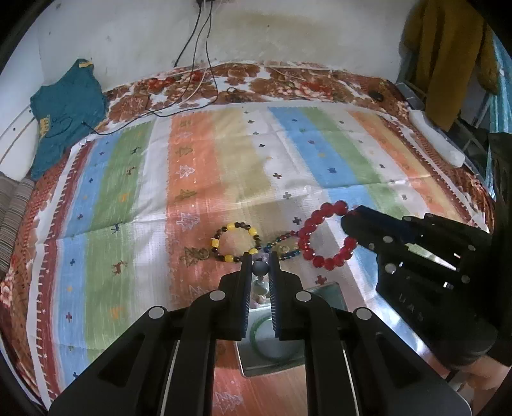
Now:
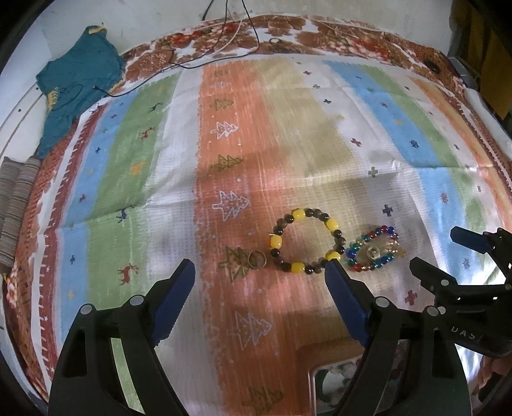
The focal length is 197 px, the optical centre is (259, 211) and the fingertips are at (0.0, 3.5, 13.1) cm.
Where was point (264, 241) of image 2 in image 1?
[208, 243]
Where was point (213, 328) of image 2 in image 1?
[176, 296]
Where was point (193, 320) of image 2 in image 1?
[163, 292]
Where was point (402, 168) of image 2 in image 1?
[312, 190]
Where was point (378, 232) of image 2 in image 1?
[287, 235]
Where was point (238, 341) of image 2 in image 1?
[191, 303]
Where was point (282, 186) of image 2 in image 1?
[221, 209]
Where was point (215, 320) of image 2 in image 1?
[177, 291]
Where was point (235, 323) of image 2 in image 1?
[189, 292]
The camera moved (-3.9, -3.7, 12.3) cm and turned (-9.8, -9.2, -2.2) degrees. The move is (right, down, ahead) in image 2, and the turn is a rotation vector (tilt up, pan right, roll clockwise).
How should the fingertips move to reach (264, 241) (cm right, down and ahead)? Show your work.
In image 1: (208, 243)
Lens distortion: small
With the camera's turn undone = (208, 243) rotated by (9.8, 9.2, 2.2) degrees = (241, 207)
Disparity in y = 207 - 241 = -34 px
Pixels from centre = 207 - 211 = -4 px
Depth = (focal length * move down - pixels from centre * move ahead) / disparity = (197 * (-3.7) - (-4) * 12.3) / (-34) = (-728.9 - (-49.2)) / (-34) = -679.7 / (-34) = 20.0 cm
Right of the camera = (x - centre x) * depth / focal length = (264 - 259) * 20.0 / 197 = 0.5 cm
Down from the camera = (y - centre y) * depth / focal length = (241 - 211) * 20.0 / 197 = 3.0 cm
Offset = (right, down, depth) - fingertips = (0.5, 3.0, 20.0) - (0.0, 3.5, 13.1) = (0.5, -0.5, 6.9) cm
Between the fingers? no
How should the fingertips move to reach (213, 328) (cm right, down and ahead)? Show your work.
In image 1: (176, 296)
Lens distortion: large, but it has little effect on this depth
With the camera's turn undone = (176, 296) rotated by (9.8, 9.2, 2.2) degrees = (212, 253)
Disparity in y = 253 - 328 = -75 px
Pixels from centre = 253 - 211 = 42 px
Depth = (focal length * move down - pixels from centre * move ahead) / disparity = (197 * (-3.7) - 42 * 12.3) / (-75) = (-728.9 - 516.6) / (-75) = -1245.5 / (-75) = 16.6 cm
Right of the camera: about -4.5 cm
Down from the camera: about 11.6 cm
Offset = (right, down, depth) - fingertips = (-4.5, 11.6, 16.6) - (0.0, 3.5, 13.1) = (-4.5, 8.1, 3.5) cm
Between the fingers? no
